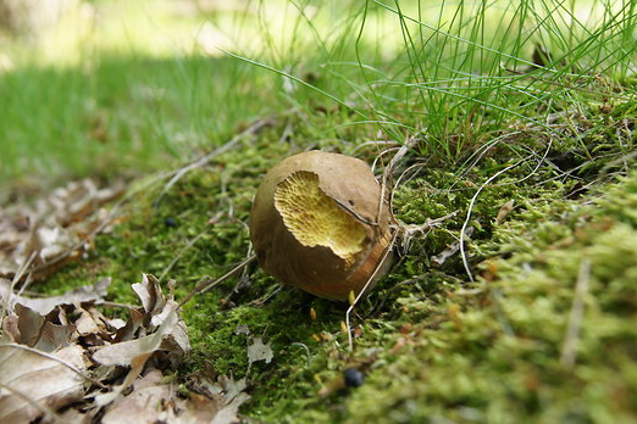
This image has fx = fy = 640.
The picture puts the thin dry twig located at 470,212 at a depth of 298 millimeters.
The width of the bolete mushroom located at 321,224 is 66 millimeters.
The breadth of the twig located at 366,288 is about 2 millimeters.
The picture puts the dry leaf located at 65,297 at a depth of 364 millimeters.
